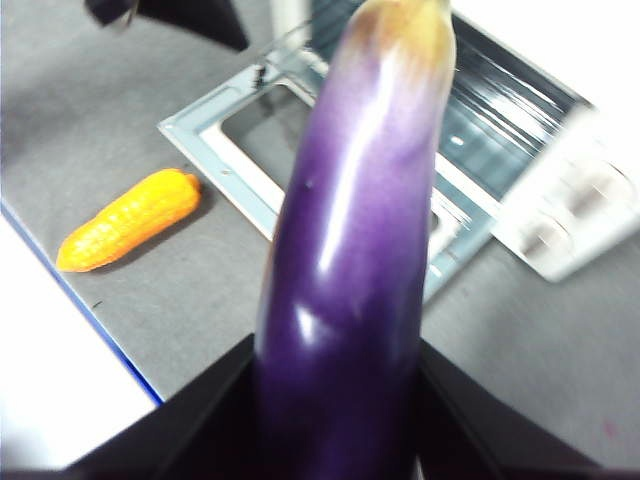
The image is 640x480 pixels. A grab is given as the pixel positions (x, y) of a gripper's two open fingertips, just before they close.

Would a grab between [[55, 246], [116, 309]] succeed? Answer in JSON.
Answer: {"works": false, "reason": "off_balance"}

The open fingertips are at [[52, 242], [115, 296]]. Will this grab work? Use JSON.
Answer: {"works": false, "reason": "off_balance"}

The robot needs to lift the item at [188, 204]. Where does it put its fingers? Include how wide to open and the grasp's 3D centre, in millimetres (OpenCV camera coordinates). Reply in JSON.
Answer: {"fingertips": [[120, 190], [179, 253]], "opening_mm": 89, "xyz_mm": [-166, -16, 419]}

